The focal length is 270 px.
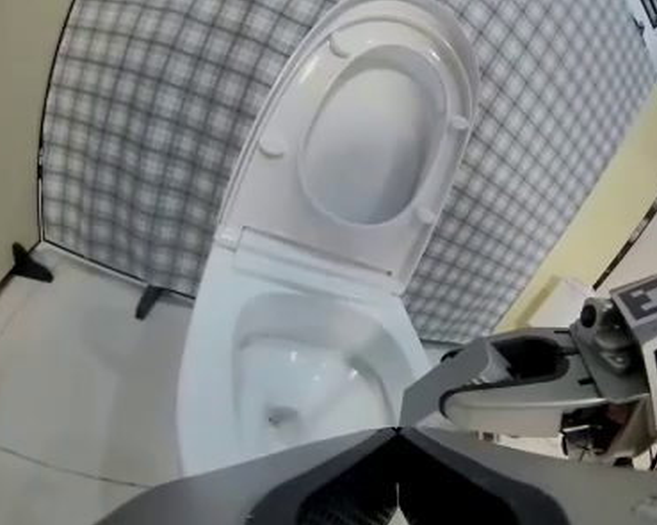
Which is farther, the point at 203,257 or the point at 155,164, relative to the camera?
the point at 203,257

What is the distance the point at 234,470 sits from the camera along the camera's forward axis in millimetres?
72

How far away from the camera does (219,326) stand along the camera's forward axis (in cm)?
31.3

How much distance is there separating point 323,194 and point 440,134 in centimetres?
24.3

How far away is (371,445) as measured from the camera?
8.5 cm

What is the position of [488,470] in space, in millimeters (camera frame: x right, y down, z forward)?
(44, 61, 55)

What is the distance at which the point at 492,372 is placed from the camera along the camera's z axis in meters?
0.146

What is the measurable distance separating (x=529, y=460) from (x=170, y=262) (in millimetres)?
890

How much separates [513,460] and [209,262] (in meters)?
0.423

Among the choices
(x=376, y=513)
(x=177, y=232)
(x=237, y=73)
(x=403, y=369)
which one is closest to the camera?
(x=376, y=513)

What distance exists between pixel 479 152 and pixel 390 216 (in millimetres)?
436

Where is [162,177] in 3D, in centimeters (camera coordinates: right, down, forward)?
(-43.3, -22.2, 66.1)

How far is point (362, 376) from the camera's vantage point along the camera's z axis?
472mm

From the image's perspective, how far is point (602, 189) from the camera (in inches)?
31.76

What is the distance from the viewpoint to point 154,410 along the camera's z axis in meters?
0.552

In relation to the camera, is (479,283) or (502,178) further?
(479,283)

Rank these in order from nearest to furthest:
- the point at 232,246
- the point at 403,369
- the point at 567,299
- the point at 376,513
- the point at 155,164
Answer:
the point at 376,513, the point at 403,369, the point at 232,246, the point at 155,164, the point at 567,299

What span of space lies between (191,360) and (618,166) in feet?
5.228

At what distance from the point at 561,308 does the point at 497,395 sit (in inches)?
49.45

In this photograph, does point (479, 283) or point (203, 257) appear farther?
point (479, 283)

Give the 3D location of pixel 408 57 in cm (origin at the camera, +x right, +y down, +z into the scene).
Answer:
(12.1, -35.8, 39.2)

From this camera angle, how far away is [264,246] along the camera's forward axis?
0.448m

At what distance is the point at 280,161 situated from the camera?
412 mm
